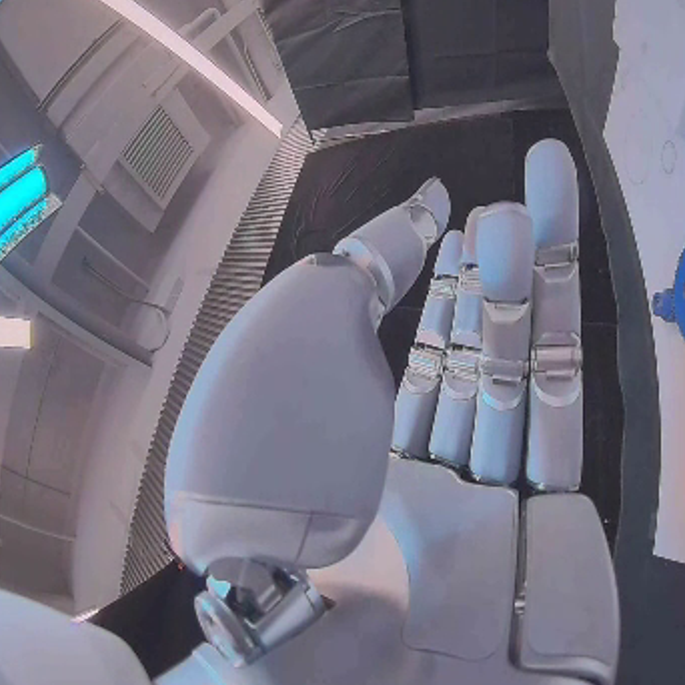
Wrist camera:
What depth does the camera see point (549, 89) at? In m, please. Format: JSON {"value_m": 0.71}
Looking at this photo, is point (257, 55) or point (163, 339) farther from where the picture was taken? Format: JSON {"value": "point (257, 55)"}
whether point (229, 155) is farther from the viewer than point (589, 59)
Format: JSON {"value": true}
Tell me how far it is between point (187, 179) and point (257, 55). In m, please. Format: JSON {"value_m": 1.29}
